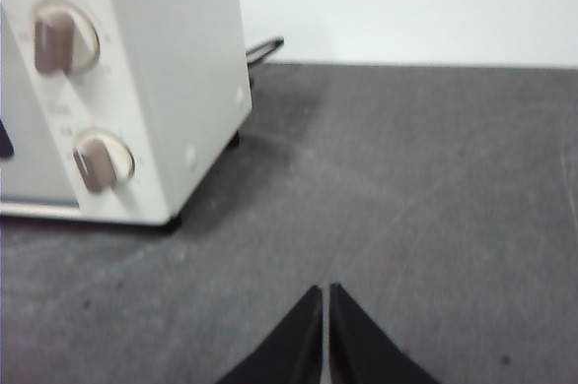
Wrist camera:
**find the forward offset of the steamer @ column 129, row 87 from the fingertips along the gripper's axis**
0.159 m

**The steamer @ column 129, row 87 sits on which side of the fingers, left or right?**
left

